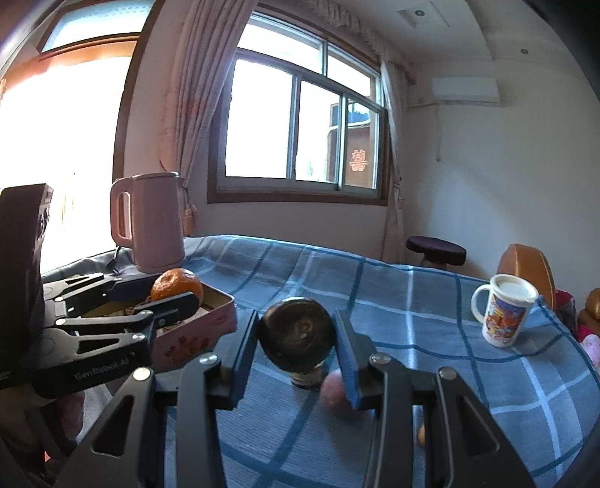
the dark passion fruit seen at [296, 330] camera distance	11 centimeters
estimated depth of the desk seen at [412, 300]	37 centimeters
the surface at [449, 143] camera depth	183 centimeters
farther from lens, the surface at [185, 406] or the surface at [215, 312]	the surface at [215, 312]
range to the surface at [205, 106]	93 centimeters
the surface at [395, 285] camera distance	40 centimeters
